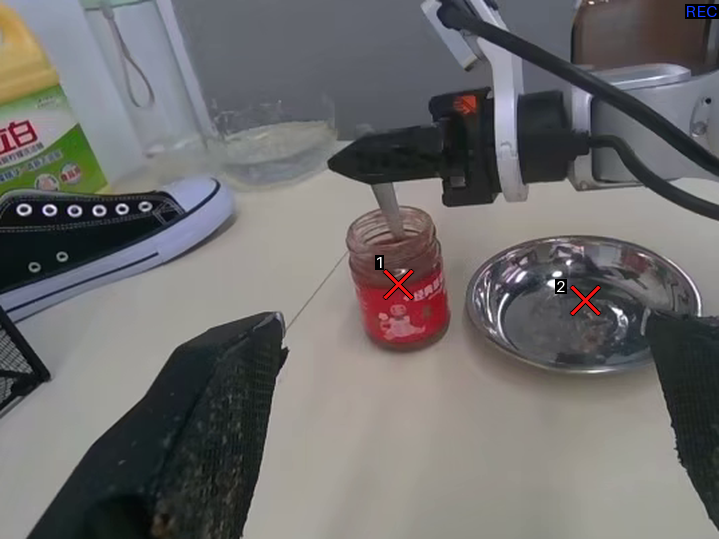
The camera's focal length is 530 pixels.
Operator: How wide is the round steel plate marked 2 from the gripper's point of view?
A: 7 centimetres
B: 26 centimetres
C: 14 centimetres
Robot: C
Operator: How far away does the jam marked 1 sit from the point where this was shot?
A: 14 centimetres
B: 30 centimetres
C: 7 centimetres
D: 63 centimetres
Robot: B
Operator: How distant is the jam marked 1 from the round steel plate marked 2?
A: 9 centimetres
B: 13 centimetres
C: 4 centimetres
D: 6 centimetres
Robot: B
